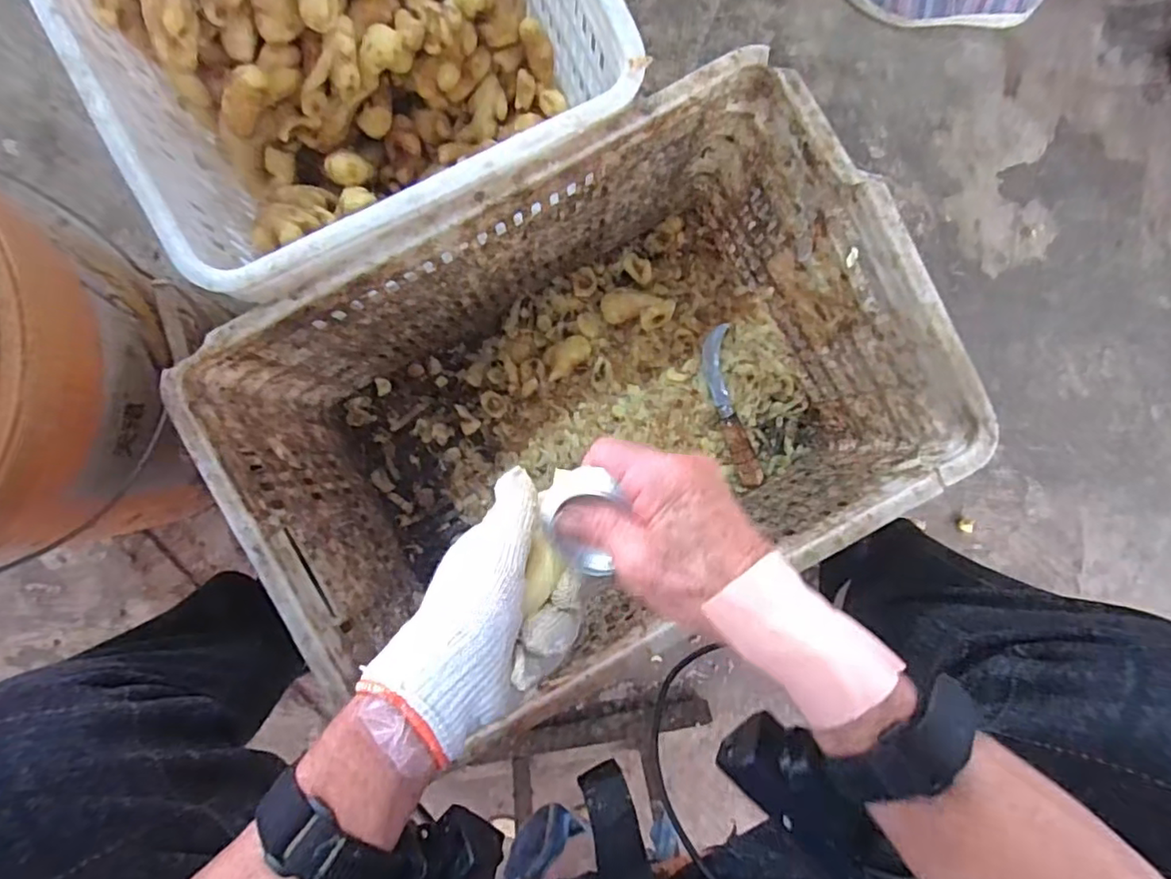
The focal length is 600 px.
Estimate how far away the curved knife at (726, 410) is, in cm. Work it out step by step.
Edge pixels: (711, 329), (747, 488)
Actual size across the view ~ 18.1 cm
Size in pixels = sqrt((747 - 711)**2 + (488 - 329)**2) = 163 px
Distance from the camera = focal length * actual size / size in pixels = 600 * 18.1 / 163 = 66.6 cm
